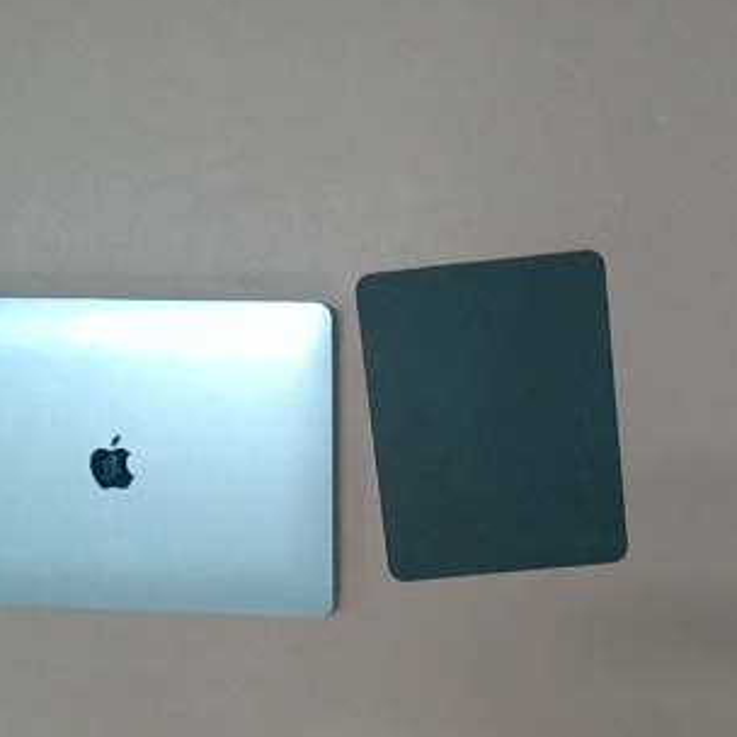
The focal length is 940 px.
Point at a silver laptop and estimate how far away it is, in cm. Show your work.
Location: (115, 454)
Opposite edges: (106, 607), (111, 301)
Size in pixels = √((111 − 106)² + (607 − 301)²) = 306 px
True size ≈ 20.7 cm
Distance = focal length × true size ÷ size in pixels = 940 × 20.7 ÷ 306 = 63.6 cm
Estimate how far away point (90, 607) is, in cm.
64.8
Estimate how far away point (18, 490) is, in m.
0.635
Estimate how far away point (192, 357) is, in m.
0.616
